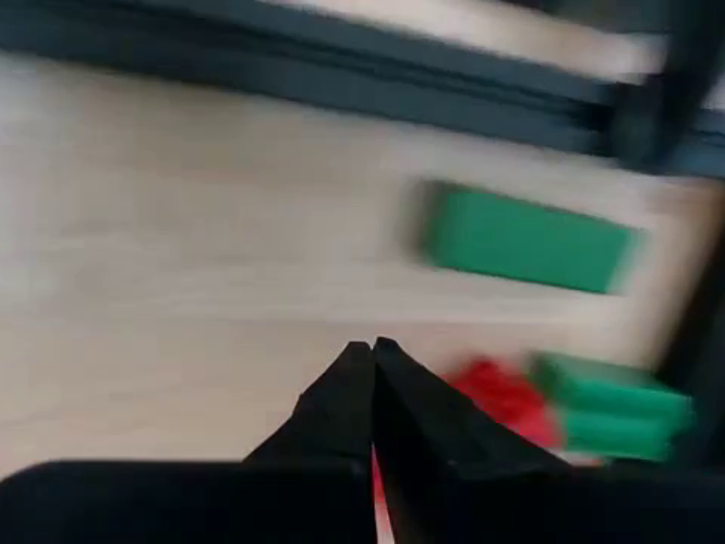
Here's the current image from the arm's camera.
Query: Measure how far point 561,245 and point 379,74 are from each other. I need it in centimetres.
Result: 8.1 cm.
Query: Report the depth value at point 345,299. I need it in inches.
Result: 6.0 in.
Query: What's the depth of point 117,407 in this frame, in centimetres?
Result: 13.9 cm.
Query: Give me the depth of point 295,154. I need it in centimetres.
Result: 13.0 cm.
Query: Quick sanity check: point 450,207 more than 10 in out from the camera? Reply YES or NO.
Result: NO.
